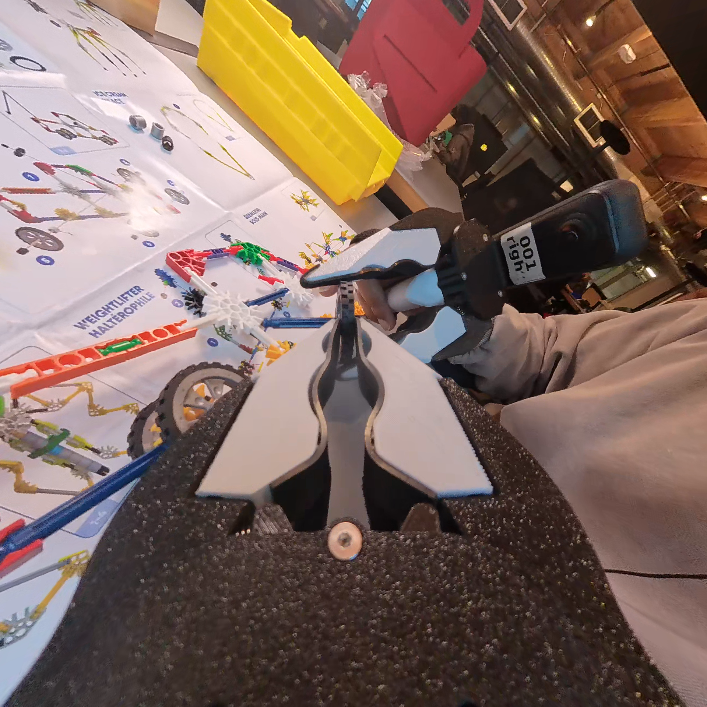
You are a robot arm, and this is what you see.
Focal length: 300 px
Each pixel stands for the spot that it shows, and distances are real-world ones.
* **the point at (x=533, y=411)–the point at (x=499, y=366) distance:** 9.3 centimetres
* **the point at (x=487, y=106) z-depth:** 498.5 centimetres
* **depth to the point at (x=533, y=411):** 27.8 centimetres
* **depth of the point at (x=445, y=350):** 19.7 centimetres
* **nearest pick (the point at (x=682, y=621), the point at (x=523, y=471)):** the point at (x=523, y=471)
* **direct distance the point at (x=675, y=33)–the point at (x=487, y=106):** 285.3 centimetres
